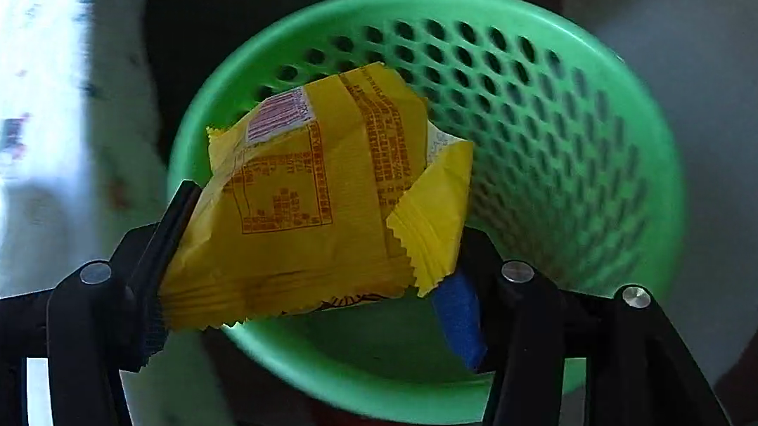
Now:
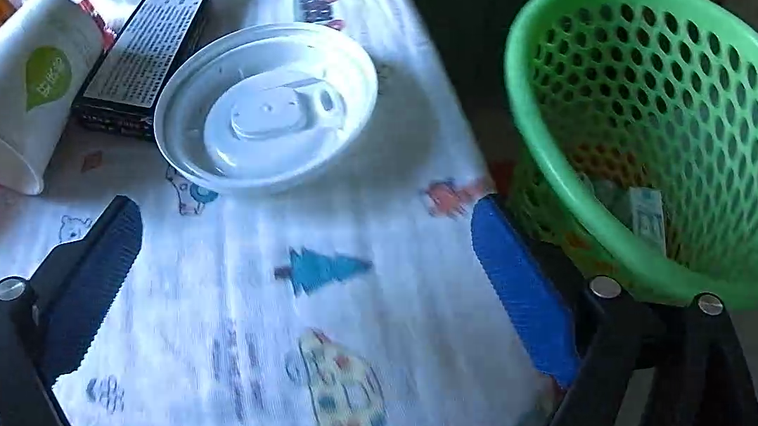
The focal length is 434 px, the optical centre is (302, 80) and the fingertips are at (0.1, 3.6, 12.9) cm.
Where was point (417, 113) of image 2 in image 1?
[60, 240]
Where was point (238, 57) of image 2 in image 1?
out of view
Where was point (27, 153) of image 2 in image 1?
out of view
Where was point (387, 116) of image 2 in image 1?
[34, 248]
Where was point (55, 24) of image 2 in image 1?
out of view
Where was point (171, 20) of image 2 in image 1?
out of view
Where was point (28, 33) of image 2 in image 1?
out of view
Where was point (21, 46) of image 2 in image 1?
out of view
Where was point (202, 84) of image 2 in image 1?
out of view
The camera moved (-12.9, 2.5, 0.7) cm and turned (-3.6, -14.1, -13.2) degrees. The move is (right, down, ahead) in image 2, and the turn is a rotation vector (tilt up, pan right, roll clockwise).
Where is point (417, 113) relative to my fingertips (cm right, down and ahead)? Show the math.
In image 1: (60, 240)
Lens distortion: too large to triangulate
Estimated depth ≈ 18.4 cm
Right of the camera = (x - centre x) × depth / focal length = (417 - 302) × 18.4 / 434 = 4.9 cm
Down from the camera = (y - centre y) × depth / focal length = (113 - 80) × 18.4 / 434 = 1.4 cm
From the fingertips = (right, down, depth) - fingertips = (4.9, 1.4, 18.4) - (0.1, 3.6, 12.9) = (4.8, -2.2, 5.5) cm
Between the fingers? no
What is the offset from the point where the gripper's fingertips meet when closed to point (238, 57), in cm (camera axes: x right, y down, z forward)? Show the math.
In image 1: out of view, so can't triangulate
Estimated depth ≈ 21.0 cm
Right of the camera = (x - centre x) × depth / focal length = (238 - 302) × 21.0 / 434 = -3.1 cm
Down from the camera = (y - centre y) × depth / focal length = (57 - 80) × 21.0 / 434 = -1.1 cm
From the fingertips = (right, down, depth) - fingertips = (-3.1, -1.1, 21.0) - (0.1, 3.6, 12.9) = (-3.2, -4.7, 8.1) cm
Between the fingers? no
